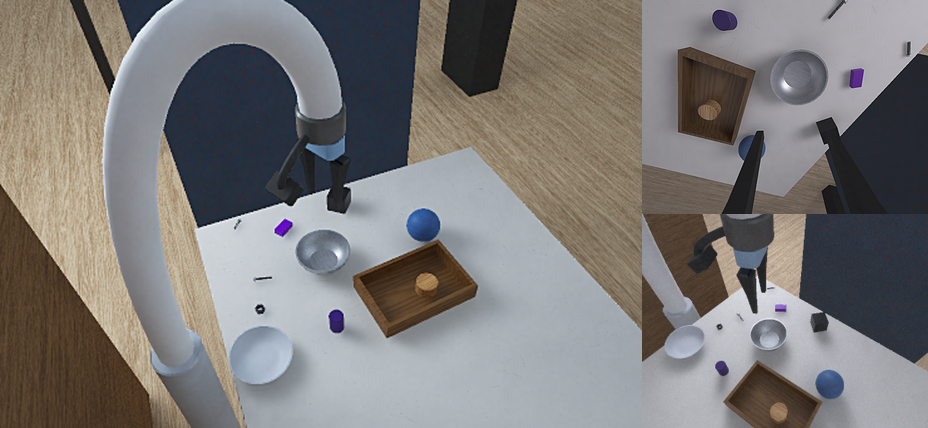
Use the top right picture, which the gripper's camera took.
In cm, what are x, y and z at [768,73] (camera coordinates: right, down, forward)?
(-3.5, -6.8, 28.0)

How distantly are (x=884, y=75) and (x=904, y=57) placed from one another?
0.045 metres

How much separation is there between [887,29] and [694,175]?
0.635 m

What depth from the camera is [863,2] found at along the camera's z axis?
223mm

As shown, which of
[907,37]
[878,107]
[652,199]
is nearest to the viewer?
[907,37]

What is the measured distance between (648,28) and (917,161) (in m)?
0.781

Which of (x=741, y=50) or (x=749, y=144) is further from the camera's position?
(x=749, y=144)

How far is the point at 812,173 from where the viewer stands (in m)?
1.469

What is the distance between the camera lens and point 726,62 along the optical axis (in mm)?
256

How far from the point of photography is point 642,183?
1.492 meters

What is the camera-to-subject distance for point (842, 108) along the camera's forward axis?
32.8cm

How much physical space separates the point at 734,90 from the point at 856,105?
0.284 m

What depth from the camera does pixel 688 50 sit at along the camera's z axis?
0.775 ft

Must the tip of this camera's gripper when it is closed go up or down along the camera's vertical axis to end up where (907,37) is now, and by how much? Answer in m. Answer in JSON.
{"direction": "up", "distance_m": 0.152}

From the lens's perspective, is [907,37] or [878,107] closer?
[907,37]

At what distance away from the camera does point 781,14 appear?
229mm

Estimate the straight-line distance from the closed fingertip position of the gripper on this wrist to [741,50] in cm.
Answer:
20.9

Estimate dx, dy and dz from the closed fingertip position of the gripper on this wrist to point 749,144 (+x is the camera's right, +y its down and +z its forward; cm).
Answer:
(-9.1, 6.4, 19.4)

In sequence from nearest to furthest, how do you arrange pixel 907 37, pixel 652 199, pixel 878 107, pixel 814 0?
pixel 814 0
pixel 907 37
pixel 878 107
pixel 652 199

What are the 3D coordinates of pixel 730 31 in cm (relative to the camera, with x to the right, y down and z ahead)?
(-9.6, -13.3, 24.0)

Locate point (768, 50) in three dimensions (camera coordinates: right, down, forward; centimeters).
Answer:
(-3.0, -10.6, 25.8)

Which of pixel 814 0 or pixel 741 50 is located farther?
pixel 741 50

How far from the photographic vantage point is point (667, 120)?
0.334 meters

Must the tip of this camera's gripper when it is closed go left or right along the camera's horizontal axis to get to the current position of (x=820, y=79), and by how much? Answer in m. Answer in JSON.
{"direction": "right", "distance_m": 0.060}

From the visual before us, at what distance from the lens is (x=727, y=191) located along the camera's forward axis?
1.618m

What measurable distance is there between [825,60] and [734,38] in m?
0.176

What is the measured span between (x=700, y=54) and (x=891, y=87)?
0.771 m
